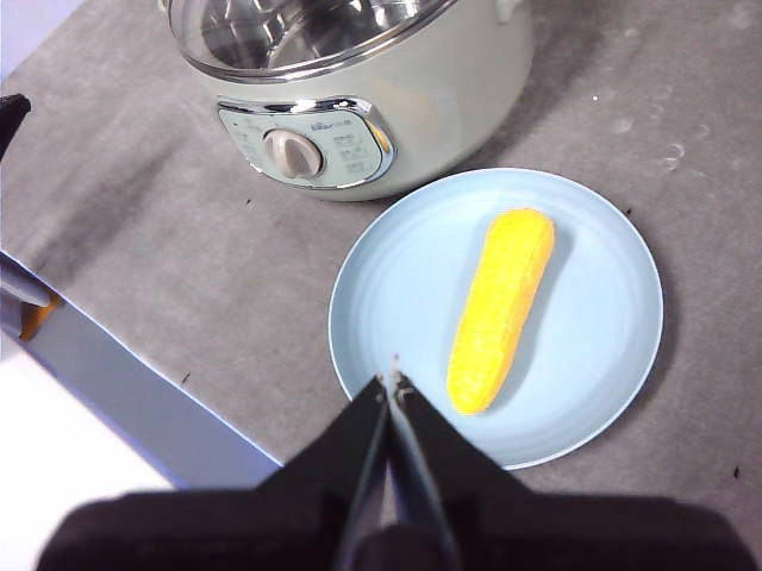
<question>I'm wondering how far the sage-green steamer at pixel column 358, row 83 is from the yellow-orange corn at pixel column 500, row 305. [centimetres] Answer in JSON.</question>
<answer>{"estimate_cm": 15}</answer>
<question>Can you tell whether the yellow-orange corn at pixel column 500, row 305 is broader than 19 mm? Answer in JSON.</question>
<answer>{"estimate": true}</answer>
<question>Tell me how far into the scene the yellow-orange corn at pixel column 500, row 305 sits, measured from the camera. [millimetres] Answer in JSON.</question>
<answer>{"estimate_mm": 307}</answer>
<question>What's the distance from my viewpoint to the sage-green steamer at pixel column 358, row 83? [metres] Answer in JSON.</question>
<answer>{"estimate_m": 0.31}</answer>
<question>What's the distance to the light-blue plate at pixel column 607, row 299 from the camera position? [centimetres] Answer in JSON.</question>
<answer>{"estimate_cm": 33}</answer>
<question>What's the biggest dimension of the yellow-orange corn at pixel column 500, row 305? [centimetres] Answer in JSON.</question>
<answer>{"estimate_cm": 13}</answer>
